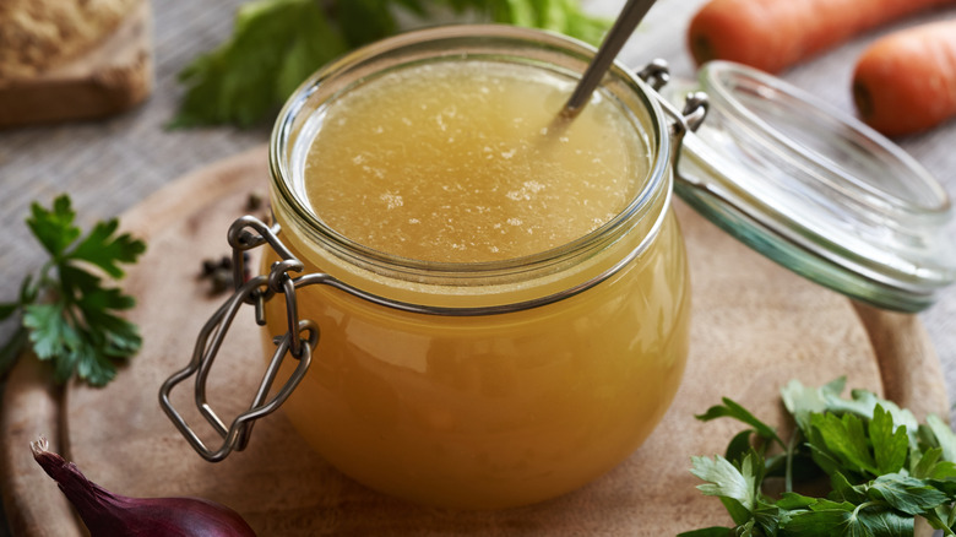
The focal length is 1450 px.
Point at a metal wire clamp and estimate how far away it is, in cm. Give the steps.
Pixel: (218, 334)
Opposite edges: (211, 461), (277, 226)
Size in pixels = √((277 - 211)² + (461 - 226)²) = 244 px
Physical size ≈ 5.9 cm
Distance = focal length × physical size / size in pixels = 1450 × 5.9 / 244 = 35.1 cm
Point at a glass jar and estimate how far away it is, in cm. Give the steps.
Pixel: (484, 325)
Opposite edges: (418, 34), (528, 502)
Size in pixels = √((528 - 418)² + (502 - 34)²) = 481 px
Physical size ≈ 11.7 cm
Distance = focal length × physical size / size in pixels = 1450 × 11.7 / 481 = 35.3 cm
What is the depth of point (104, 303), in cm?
43.7
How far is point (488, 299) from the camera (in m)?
0.338
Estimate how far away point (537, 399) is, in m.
0.351
